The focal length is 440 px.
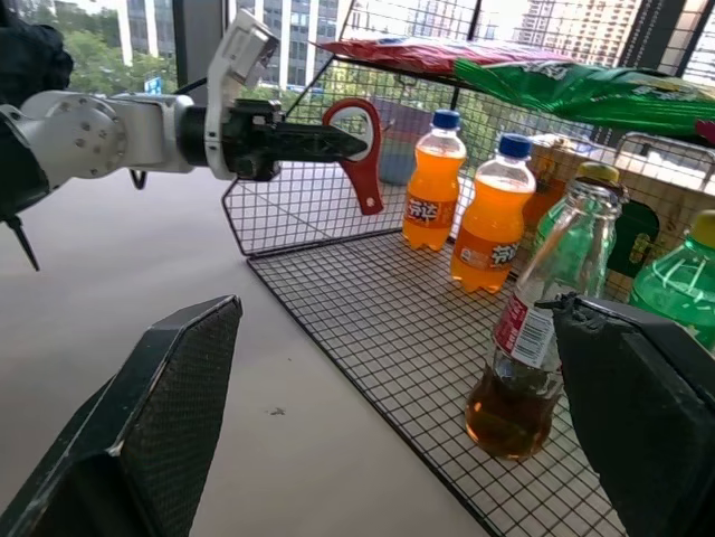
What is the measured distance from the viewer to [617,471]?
0.242ft

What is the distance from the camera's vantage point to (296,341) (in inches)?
14.04

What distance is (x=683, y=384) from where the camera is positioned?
6.3 centimetres

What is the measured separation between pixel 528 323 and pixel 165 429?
0.23m

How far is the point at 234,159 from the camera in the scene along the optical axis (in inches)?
13.54

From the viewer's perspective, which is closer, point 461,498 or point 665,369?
point 665,369

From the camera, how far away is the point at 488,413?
279 millimetres

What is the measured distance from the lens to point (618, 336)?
0.07 meters

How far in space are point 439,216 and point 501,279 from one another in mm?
101

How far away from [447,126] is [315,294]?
221 mm

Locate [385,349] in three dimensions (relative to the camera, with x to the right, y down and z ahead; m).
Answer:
(0.027, 0.067, 0.359)

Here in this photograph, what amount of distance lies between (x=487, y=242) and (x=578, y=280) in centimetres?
17.3

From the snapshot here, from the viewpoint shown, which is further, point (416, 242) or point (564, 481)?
point (416, 242)

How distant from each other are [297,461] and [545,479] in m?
0.15

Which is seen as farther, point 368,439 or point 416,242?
point 416,242

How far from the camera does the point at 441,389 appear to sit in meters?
0.33

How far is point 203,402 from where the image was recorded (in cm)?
7.8

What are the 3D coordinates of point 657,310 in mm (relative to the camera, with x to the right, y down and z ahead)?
(198, 28, 284)

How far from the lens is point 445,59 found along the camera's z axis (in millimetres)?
310

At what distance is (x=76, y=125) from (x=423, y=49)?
251 mm

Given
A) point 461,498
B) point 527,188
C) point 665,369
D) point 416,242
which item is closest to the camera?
point 665,369

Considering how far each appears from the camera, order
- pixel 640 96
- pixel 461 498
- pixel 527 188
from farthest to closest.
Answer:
pixel 527 188 → pixel 461 498 → pixel 640 96

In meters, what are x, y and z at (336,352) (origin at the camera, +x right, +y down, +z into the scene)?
(-0.013, 0.067, 0.347)
